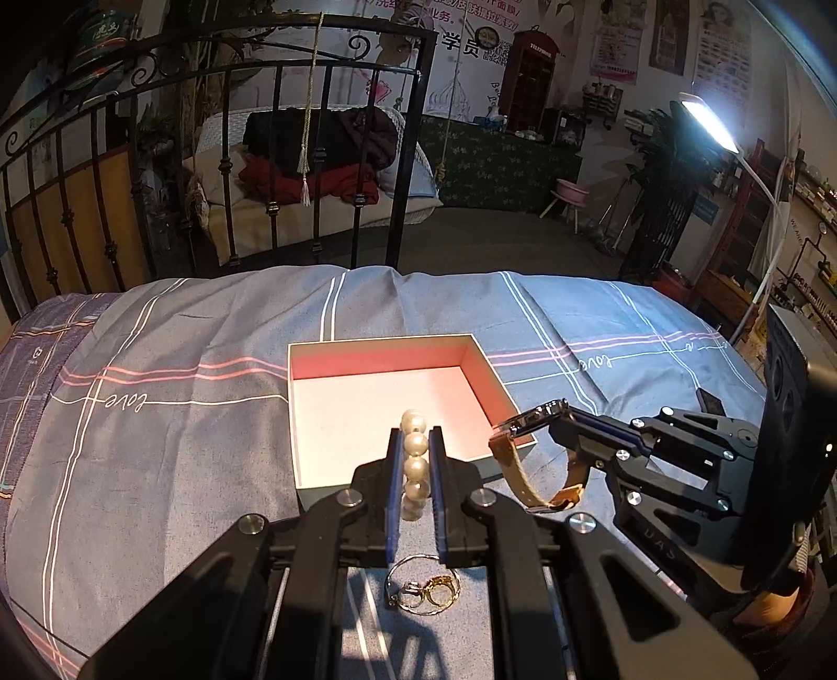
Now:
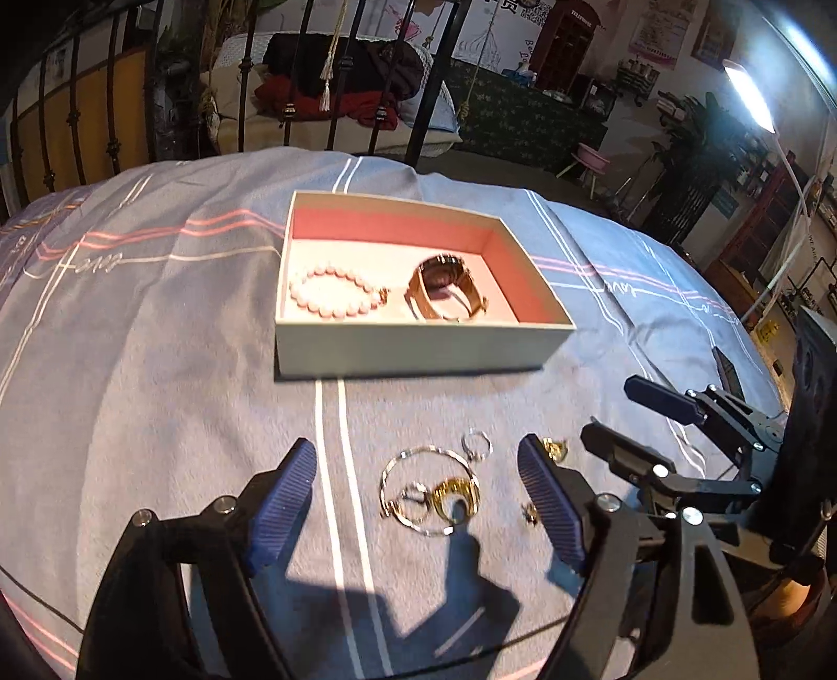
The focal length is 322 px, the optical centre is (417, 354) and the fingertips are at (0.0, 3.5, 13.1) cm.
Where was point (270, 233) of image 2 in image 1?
[274, 377]
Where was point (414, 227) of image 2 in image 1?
[397, 357]
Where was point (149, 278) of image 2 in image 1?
[177, 421]
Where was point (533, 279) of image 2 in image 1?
[500, 395]
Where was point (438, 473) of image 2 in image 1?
[428, 572]
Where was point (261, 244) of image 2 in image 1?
[269, 392]
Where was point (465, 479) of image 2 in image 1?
[448, 576]
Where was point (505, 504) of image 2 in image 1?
[481, 589]
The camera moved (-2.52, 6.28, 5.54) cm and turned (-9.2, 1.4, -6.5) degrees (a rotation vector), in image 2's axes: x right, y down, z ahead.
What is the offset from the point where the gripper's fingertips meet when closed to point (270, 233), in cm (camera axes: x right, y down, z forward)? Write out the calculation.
In image 1: (274, 377)
Lens distortion: too large to triangulate
Depth by eye ~ 23.8 cm
Right of the camera ~ -12.5 cm
Down from the camera ~ -10.3 cm
From the fingertips = (right, down, depth) - fingertips = (-12.5, -10.3, 23.8) - (0.0, 3.5, 13.1) = (-12.5, -13.8, 10.7) cm
If I closed now, would that point be between the fingertips? no
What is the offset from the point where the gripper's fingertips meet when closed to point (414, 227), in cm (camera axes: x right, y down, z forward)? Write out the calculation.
In image 1: (397, 357)
Lens distortion: too large to triangulate
Depth by eye ~ 28.0 cm
Right of the camera ~ -0.3 cm
Down from the camera ~ -11.7 cm
From the fingertips = (right, down, depth) - fingertips = (-0.3, -11.7, 28.0) - (0.0, 3.5, 13.1) = (-0.3, -15.2, 14.9) cm
If I closed now, would that point be between the fingertips? no
